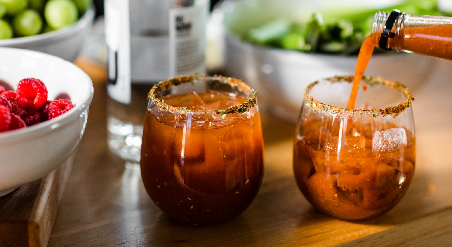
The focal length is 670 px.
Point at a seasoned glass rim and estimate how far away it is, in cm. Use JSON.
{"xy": [203, 111], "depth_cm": 46.1}
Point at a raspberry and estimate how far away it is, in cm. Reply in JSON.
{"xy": [31, 92], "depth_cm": 47.7}
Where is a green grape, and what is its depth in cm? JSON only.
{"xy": [27, 23], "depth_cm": 59.0}
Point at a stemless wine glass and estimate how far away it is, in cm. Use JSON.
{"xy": [201, 148], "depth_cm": 46.6}
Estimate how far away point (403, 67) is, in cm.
62.5
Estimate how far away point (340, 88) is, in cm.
53.8
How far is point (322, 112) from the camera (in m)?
0.487
